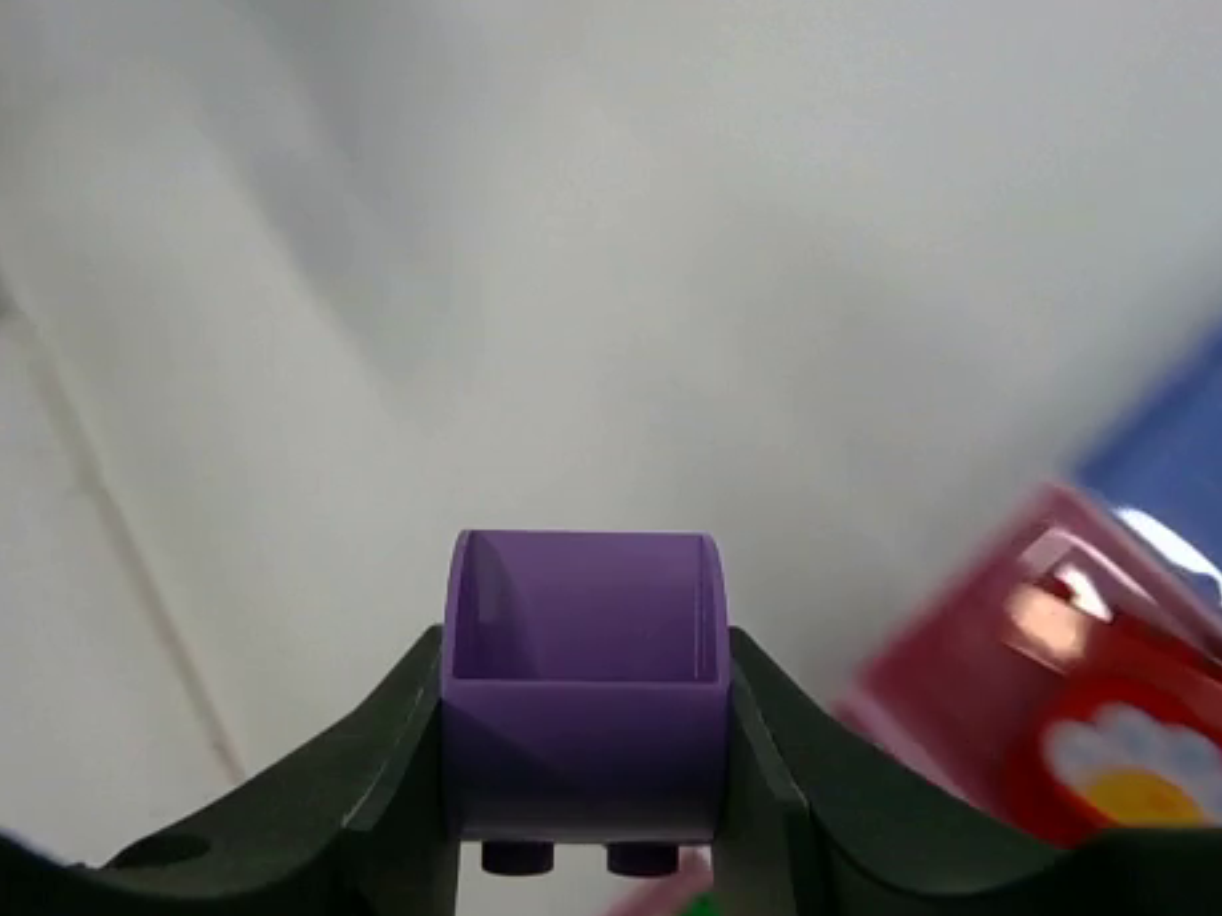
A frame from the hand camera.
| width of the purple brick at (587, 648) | 3.2 centimetres |
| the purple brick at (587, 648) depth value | 12.7 centimetres |
